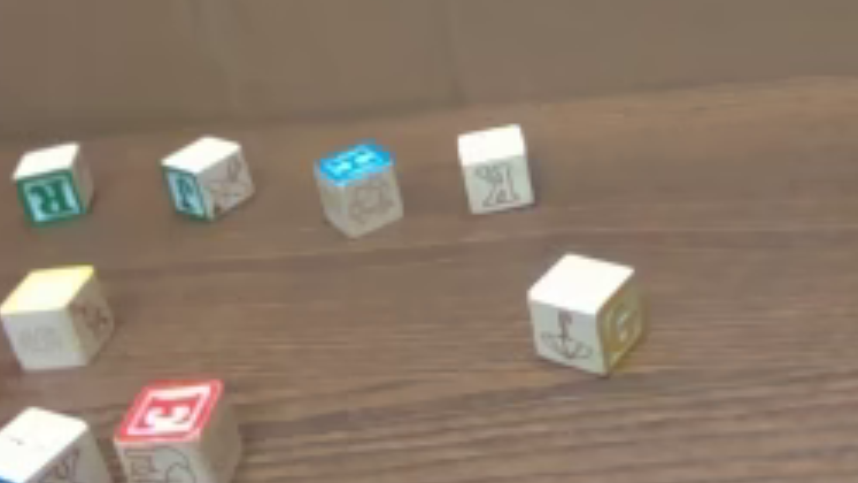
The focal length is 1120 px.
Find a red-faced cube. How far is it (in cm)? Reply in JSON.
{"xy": [180, 426], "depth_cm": 36.9}
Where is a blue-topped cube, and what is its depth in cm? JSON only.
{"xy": [356, 184], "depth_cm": 52.1}
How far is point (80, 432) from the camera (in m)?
0.375
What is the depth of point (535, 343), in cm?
42.3
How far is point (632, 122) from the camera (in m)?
0.602
